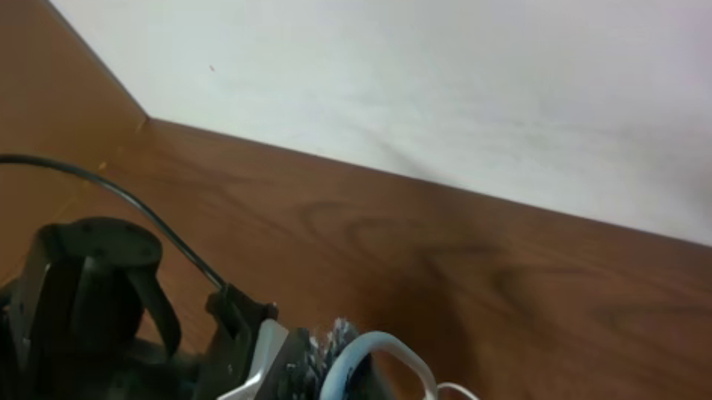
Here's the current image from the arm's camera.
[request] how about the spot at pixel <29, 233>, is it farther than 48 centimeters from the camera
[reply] Yep
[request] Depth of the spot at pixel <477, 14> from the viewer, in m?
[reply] 0.431 meters
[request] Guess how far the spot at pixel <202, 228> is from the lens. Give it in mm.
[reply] 777 millimeters
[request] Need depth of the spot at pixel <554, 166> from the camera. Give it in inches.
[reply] 21.2 inches
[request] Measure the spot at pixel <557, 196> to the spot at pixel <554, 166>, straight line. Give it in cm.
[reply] 5.3 centimeters
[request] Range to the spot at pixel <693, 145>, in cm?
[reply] 43.6 centimeters
